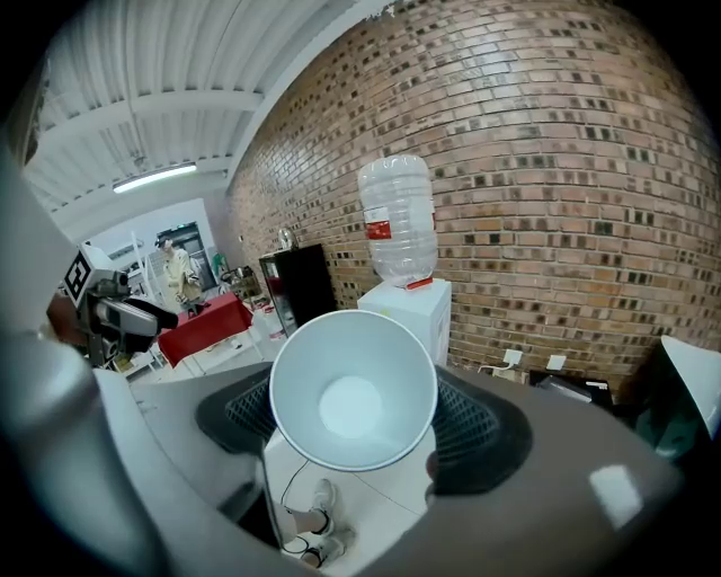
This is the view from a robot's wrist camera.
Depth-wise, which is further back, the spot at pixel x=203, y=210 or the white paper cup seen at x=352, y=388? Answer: It would be the spot at pixel x=203, y=210.
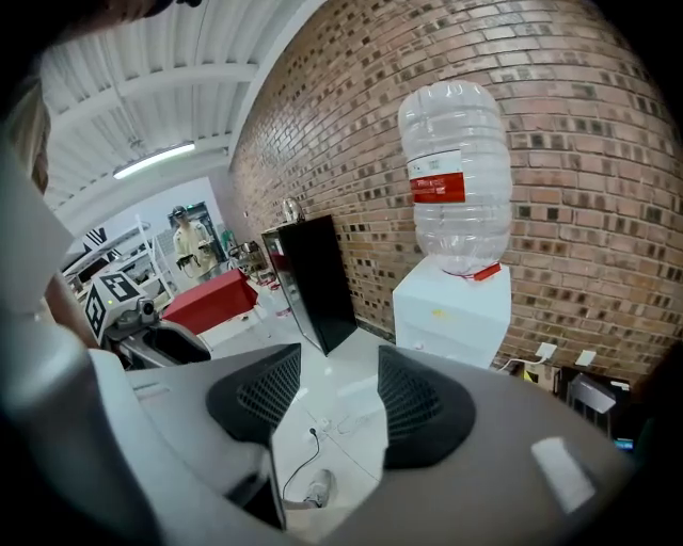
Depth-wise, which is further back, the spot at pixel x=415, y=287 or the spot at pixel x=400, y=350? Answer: It would be the spot at pixel x=415, y=287.
